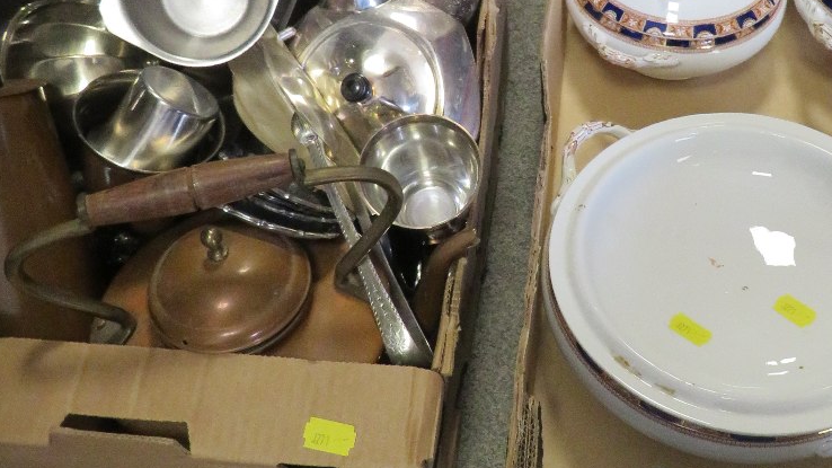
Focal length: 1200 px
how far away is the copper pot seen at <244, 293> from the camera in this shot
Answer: 73.1cm
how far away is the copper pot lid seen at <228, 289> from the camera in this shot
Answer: 73.1cm
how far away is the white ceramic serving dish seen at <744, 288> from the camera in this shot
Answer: 72.3cm
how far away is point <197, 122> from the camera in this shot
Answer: 79.1cm
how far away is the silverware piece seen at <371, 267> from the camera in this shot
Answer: 72.7cm
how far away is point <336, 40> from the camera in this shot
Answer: 86.7cm
